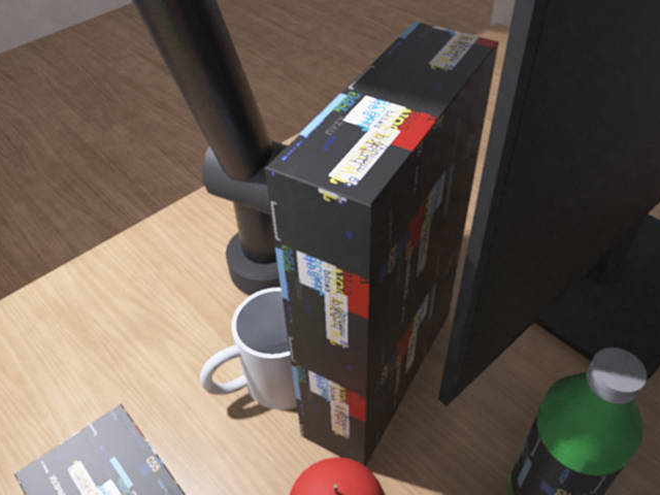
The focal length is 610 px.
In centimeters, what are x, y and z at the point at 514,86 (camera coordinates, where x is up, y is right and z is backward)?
(6.5, 7.4, -24.2)

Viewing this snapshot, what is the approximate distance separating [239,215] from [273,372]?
15.9 cm

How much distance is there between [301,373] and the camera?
44.4 centimetres

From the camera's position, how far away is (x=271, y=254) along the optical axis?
607 mm

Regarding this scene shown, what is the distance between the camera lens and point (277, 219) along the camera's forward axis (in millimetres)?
335

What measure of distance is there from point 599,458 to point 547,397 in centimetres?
4.8

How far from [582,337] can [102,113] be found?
7.635 ft

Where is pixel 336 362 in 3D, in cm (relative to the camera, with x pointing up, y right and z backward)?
(-7.7, 0.4, -40.6)

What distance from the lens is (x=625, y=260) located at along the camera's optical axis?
639 millimetres

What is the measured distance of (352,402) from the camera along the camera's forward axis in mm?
433

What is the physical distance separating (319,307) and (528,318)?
17.3 cm

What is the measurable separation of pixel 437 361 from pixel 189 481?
24.2cm

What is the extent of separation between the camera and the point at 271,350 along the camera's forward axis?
581mm

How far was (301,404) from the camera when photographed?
0.479 meters

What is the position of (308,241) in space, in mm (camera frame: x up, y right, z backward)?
(3, -12, -334)

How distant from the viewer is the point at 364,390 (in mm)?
411

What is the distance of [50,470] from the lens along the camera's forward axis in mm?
296

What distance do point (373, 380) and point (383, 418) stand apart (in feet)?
0.297
